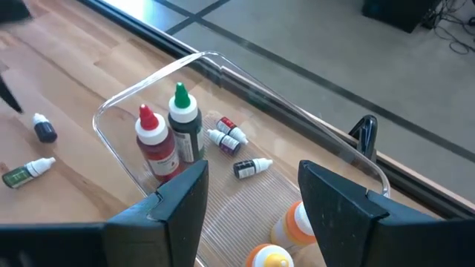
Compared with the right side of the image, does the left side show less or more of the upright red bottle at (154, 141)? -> more
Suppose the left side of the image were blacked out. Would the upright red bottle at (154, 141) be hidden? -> yes
